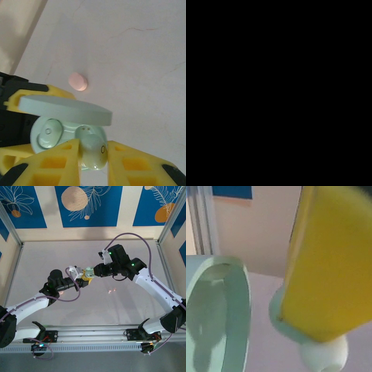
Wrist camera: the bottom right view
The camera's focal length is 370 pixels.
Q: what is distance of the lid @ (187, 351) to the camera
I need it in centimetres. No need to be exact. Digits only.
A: 8
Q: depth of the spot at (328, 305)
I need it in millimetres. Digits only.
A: 87
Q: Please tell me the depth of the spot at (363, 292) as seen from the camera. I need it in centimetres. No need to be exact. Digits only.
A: 8
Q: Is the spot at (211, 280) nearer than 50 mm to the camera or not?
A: No
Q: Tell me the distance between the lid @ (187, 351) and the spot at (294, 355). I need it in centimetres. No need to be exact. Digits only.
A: 44
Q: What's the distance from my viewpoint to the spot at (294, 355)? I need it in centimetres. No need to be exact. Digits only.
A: 52
